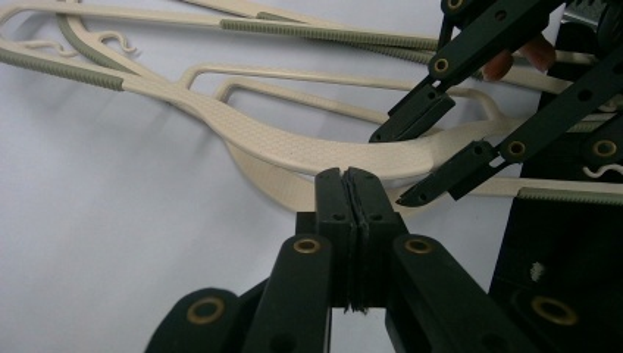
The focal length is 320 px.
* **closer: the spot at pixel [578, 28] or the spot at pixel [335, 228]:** The spot at pixel [335, 228].
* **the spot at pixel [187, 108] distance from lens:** 138 millimetres.
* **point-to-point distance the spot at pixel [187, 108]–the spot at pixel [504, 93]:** 184 millimetres.
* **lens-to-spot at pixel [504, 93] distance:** 195 millimetres.
